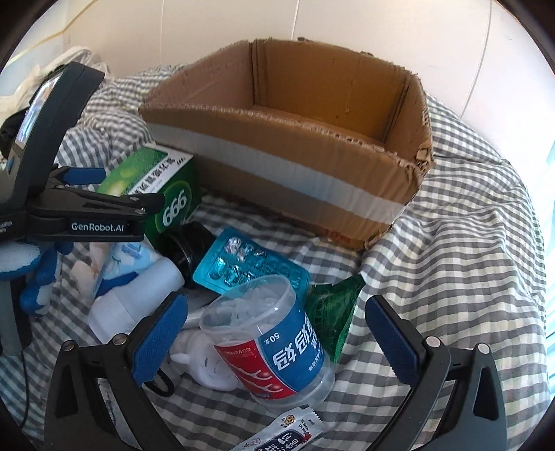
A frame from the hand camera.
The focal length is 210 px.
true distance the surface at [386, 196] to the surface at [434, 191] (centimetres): 19.9
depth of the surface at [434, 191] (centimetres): 24.8
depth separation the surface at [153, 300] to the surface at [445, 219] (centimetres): 8.3
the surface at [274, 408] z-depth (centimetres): 10.4
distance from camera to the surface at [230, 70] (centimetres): 25.0
